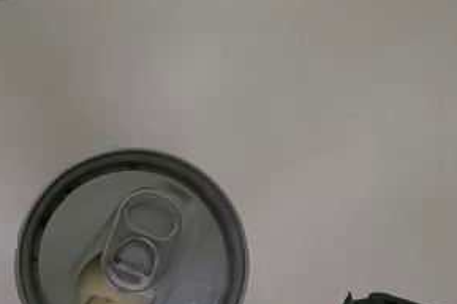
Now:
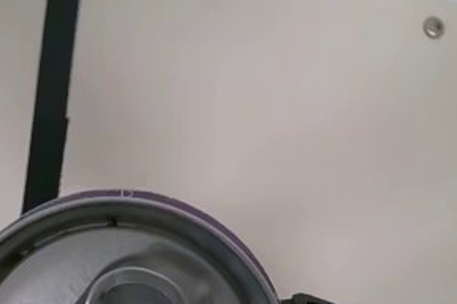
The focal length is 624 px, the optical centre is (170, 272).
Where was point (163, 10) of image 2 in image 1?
out of view
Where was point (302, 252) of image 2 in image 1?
hidden
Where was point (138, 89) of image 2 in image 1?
out of view
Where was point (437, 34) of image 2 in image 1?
out of view
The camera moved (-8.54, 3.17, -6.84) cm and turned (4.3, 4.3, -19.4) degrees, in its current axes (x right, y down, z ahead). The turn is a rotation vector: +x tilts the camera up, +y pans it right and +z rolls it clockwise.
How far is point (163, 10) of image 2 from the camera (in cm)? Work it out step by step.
In image 1: out of view, so can't triangulate
Estimated depth ≈ 35.9 cm
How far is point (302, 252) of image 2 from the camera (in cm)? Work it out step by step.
In image 1: hidden, so can't triangulate
Estimated depth ≈ 36.7 cm
